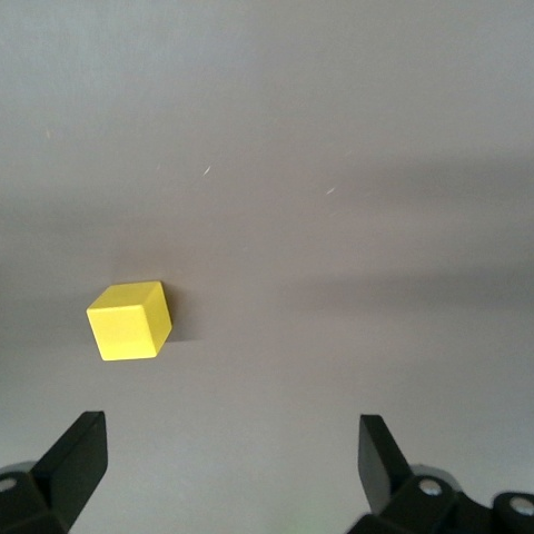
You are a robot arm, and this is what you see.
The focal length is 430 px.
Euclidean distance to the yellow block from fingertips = 200 mm.
